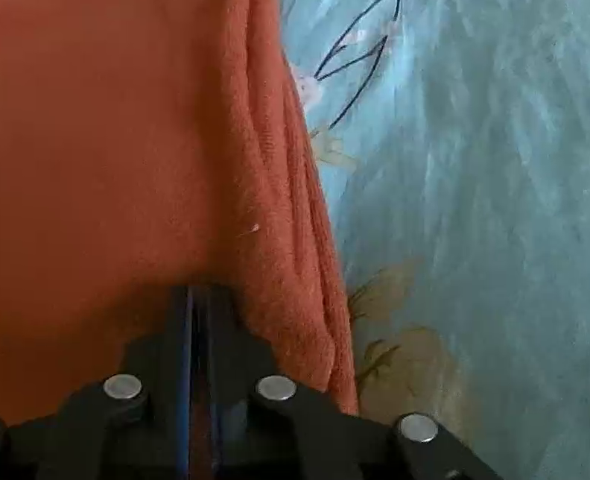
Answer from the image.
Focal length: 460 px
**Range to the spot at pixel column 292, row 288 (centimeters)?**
11.0

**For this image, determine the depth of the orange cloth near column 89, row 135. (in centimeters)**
14.9

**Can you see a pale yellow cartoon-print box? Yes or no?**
No

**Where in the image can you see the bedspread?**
column 572, row 174

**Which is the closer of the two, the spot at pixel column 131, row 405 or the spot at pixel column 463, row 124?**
spot at pixel column 131, row 405

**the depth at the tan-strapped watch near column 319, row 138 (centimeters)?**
No tan-strapped watch visible

